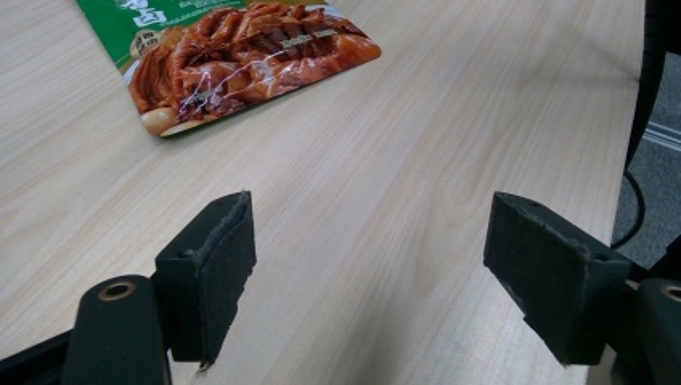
Between pixel (614, 328) and pixel (367, 337), the object deeper in the scene is pixel (367, 337).
Between pixel (349, 100) and pixel (593, 318), the object deeper in the scene is pixel (349, 100).
Between pixel (529, 356) and the sauce packet at (241, 61), the object deeper in the scene is the sauce packet at (241, 61).
The actual distance between pixel (529, 356) and the sauce packet at (241, 61) is close to twenty-two centimetres.
The distance from the camera to pixel (158, 202) comes out to seventeen centimetres.
Pixel (405, 259) lies at roughly sixteen centimetres from the camera.
The direct distance between pixel (614, 328) and pixel (405, 259) works out to nine centimetres.
